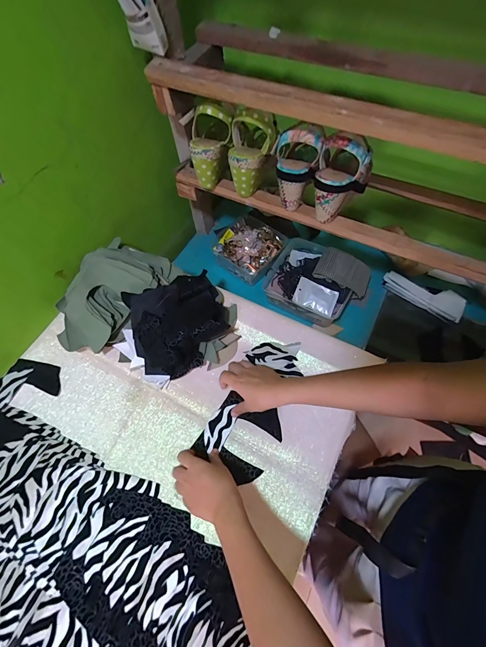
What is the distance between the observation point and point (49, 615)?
16.11 inches

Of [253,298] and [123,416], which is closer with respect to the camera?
[123,416]

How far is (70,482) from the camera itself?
0.487m

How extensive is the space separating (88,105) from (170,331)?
1.432 ft

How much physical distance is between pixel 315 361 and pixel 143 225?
551 mm

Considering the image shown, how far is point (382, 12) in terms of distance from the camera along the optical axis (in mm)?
607

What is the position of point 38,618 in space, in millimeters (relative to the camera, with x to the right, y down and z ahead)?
(-273, 393, 407)

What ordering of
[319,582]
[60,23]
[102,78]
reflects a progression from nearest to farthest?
[60,23] < [102,78] < [319,582]

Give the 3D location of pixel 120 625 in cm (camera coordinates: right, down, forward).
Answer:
(-16.1, 39.8, 40.2)

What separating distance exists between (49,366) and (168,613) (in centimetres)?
44.9

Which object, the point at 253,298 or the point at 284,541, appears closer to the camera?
the point at 284,541

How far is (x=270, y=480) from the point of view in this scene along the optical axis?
490 mm

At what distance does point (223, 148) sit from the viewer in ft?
1.953

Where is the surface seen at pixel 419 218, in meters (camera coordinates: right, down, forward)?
(0.477, -0.284, 0.818)

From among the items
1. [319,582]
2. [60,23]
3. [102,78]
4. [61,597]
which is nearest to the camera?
[61,597]

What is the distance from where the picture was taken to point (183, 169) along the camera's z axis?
26.75 inches

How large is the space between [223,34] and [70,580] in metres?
0.919

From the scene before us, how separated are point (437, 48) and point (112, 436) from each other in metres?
0.891

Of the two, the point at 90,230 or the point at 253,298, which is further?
the point at 253,298

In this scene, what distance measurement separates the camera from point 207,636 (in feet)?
1.275

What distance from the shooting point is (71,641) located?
1.298ft

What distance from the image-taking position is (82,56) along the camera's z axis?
0.501 m

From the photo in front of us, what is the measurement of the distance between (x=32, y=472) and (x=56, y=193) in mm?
469
